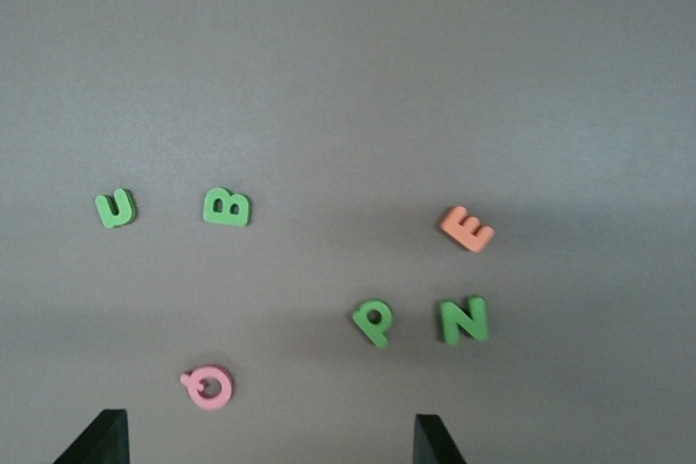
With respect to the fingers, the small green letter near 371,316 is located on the right.
